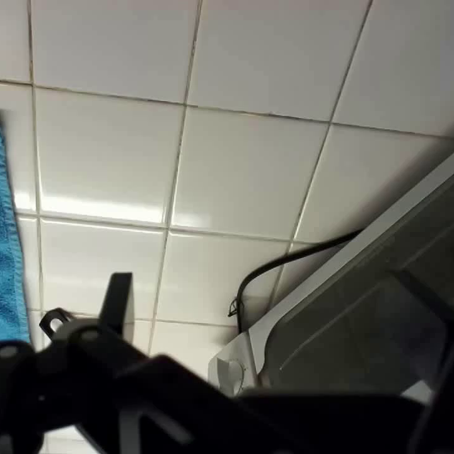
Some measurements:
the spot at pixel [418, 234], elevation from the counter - 5.8 cm
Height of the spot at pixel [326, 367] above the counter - 10.6 cm
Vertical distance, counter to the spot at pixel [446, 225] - 6.5 cm
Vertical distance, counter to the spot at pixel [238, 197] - 0.0 cm
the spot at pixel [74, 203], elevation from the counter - 0.0 cm
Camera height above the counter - 34.0 cm
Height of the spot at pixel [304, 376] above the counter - 10.3 cm
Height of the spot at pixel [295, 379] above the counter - 10.0 cm
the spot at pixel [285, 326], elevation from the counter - 5.0 cm
